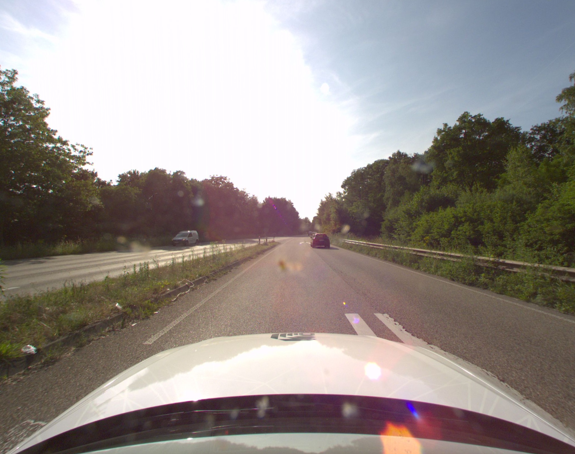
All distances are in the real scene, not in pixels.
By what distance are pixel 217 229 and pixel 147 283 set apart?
187 feet

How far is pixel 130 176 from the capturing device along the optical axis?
140ft

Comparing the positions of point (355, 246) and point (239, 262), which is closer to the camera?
point (239, 262)

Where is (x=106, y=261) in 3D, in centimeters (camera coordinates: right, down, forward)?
(-1038, 194, 1547)

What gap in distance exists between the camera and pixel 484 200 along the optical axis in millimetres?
23740

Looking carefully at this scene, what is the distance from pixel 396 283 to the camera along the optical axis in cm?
832

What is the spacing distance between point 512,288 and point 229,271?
8.89 meters

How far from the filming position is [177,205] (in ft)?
143

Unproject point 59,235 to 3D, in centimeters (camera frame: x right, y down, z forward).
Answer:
(-2146, 79, 2549)

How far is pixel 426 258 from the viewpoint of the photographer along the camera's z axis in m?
10.5

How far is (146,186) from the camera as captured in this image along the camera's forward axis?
1624 inches

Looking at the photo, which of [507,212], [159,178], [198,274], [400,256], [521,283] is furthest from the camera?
[159,178]

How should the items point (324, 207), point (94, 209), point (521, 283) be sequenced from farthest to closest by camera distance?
point (324, 207)
point (94, 209)
point (521, 283)

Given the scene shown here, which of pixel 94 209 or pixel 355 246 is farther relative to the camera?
pixel 94 209

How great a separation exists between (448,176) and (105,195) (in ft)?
146

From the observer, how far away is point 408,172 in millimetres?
52960

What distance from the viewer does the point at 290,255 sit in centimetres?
1806

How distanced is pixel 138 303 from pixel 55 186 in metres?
25.5

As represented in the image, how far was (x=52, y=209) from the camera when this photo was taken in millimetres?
26358

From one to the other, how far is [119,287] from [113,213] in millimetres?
37859

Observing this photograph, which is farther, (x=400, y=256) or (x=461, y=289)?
(x=400, y=256)

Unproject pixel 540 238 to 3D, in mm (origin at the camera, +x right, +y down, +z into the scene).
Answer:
(11970, 517, 12651)

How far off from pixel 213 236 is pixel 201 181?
1440 centimetres
